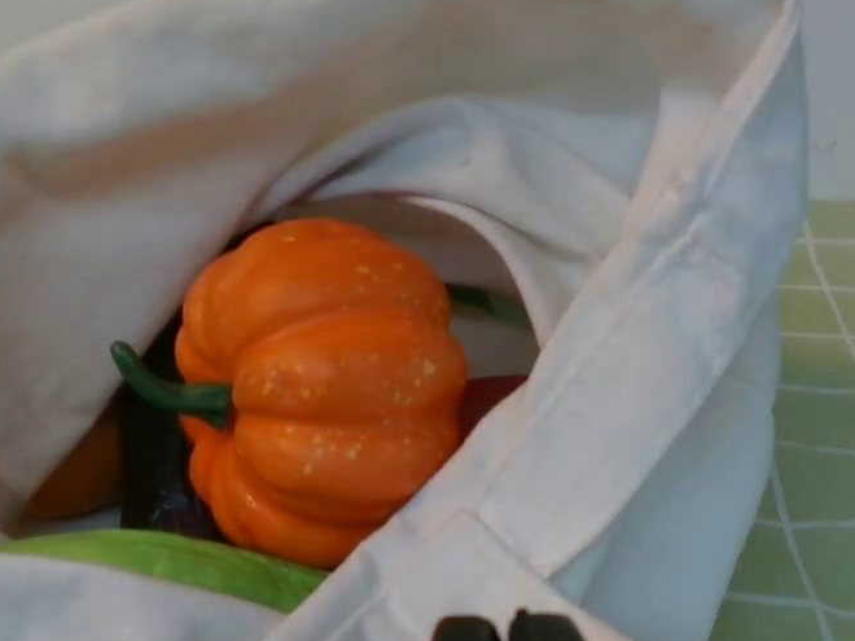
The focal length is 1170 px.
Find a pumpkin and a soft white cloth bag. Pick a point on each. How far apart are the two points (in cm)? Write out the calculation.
Pumpkin: at (319, 355), depth ~ 26.3 cm
Soft white cloth bag: at (55, 203), depth ~ 28.5 cm
Difference in the image plane ~ 7.6 cm
Depth difference = 28.5 - 26.3 = 2.2 cm
Distance = sqrt(difference in the image plane**2 + depth difference**2) = sqrt(7.6**2 + 2.2**2) = 7.9 cm
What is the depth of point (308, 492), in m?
0.268
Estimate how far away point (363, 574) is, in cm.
18.3
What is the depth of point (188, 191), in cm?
29.6
